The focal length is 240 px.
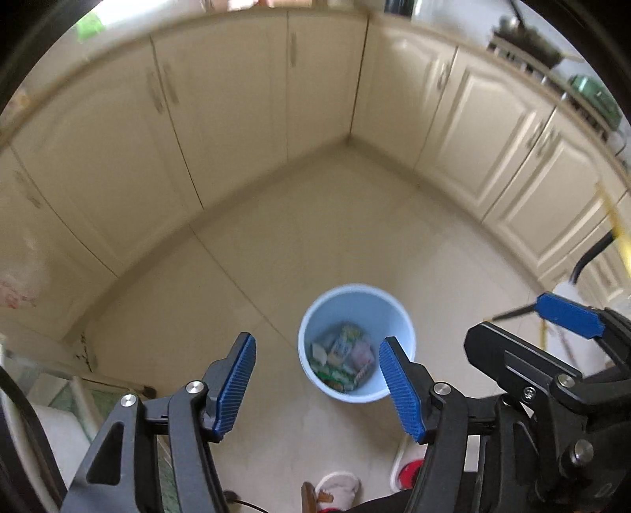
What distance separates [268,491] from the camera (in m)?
0.300

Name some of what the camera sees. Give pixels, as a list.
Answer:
- tiled floor (307,237)
- trash (342,357)
- bin (357,342)
- cabinets (236,99)
